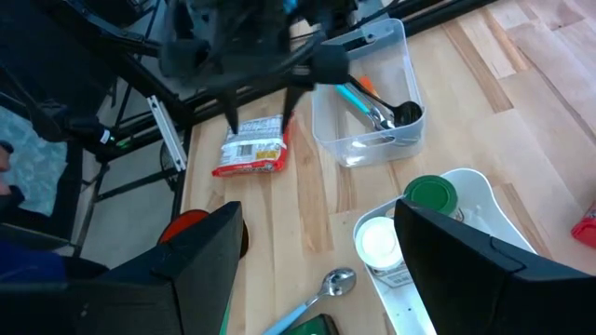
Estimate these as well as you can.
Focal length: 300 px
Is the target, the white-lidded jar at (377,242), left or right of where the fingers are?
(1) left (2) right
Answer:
(2)
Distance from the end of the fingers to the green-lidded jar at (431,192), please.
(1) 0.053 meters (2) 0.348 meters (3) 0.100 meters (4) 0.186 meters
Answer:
(4)
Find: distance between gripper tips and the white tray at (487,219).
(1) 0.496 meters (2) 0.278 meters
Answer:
(2)
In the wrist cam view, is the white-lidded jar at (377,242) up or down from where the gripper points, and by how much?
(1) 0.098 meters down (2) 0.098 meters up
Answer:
(1)
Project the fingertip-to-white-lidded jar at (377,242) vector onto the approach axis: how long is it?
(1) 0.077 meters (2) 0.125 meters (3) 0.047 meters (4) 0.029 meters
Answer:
(2)
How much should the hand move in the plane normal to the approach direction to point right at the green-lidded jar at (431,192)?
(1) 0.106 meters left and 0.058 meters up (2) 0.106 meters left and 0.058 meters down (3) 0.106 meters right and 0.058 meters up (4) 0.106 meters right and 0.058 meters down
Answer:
(4)
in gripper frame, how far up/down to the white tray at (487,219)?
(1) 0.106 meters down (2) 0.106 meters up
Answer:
(1)
